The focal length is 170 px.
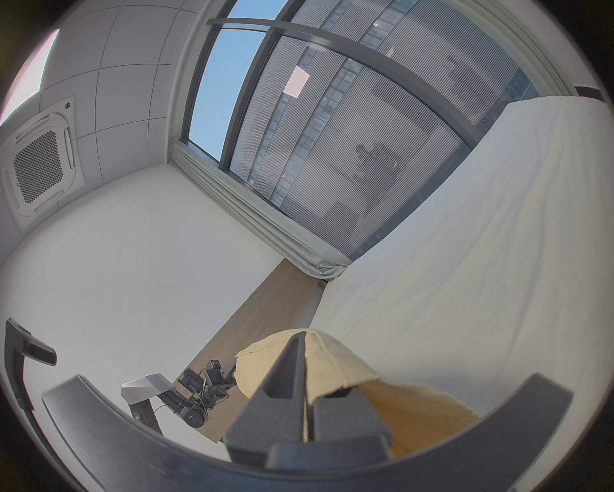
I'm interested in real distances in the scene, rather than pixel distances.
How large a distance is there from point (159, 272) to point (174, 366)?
2.217 feet

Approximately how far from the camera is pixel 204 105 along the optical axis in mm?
1265

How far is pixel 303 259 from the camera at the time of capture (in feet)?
4.708

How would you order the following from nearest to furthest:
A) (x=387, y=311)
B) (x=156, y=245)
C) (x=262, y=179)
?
(x=387, y=311)
(x=156, y=245)
(x=262, y=179)

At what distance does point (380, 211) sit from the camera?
1200 mm

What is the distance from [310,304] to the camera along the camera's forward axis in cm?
132.0

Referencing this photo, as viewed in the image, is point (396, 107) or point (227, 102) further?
point (227, 102)

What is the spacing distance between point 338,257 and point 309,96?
4.164ft

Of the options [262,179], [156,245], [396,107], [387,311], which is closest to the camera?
[387,311]

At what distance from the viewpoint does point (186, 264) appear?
1.117m

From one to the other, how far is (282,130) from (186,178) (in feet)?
4.432

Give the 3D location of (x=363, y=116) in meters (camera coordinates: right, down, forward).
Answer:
(0.365, -0.854, 0.909)

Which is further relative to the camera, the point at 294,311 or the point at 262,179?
the point at 262,179

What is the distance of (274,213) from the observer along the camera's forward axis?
1402 mm

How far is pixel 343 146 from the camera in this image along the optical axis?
1067 millimetres

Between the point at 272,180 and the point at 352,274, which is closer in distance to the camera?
the point at 352,274

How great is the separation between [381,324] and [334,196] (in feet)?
3.313

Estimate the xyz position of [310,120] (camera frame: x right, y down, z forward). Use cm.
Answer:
(1.2, -91.2, 105.0)

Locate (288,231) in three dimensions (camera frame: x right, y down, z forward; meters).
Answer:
(-0.168, -0.119, 1.390)

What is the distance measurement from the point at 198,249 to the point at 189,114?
1603mm

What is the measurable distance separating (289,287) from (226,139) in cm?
145.8

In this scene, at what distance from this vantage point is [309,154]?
119.1 centimetres

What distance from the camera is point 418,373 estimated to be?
283 mm
